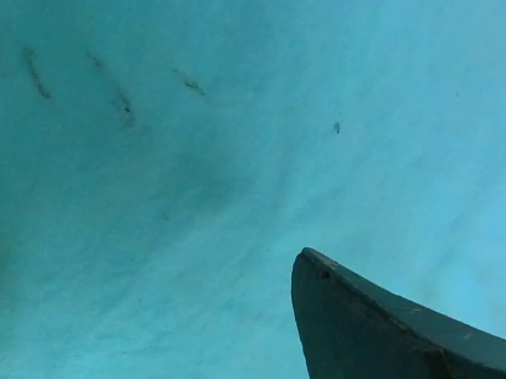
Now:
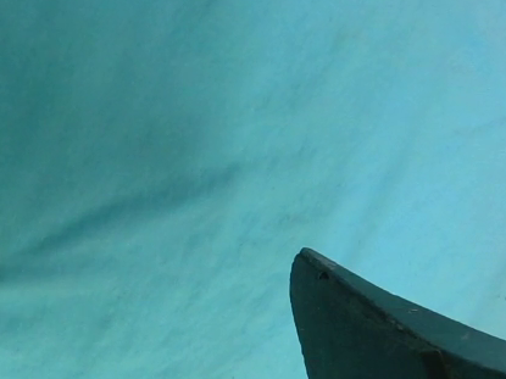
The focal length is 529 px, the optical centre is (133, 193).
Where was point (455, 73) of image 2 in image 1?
hidden
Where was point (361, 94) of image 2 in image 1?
[274, 360]
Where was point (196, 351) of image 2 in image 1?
out of view
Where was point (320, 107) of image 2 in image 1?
out of view
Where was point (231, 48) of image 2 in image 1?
[122, 350]
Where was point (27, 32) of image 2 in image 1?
out of view
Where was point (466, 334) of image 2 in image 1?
on the gripper
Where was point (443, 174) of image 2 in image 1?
out of view
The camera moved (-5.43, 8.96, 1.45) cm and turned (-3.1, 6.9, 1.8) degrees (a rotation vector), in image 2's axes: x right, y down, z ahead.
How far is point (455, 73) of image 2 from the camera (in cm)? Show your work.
In image 1: hidden, so can't triangulate
Depth: about 21.8 cm
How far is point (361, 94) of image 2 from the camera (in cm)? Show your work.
In image 1: (274, 360)
Lens distortion: small
Without the rotation = (274, 360) rotated by (3.1, -6.9, -1.8) degrees = (210, 322)
Shift in y = 322 - 94 = 228 px
Pixels from centre = 322 - 193 = 129 px
Depth = (focal length * move down - pixels from centre * move ahead) / shift = (529 * 8.96 - 129 * 1.45) / 228 = (4739.84 - 187.05) / 228 = 4552.79 / 228 = 20.0 cm
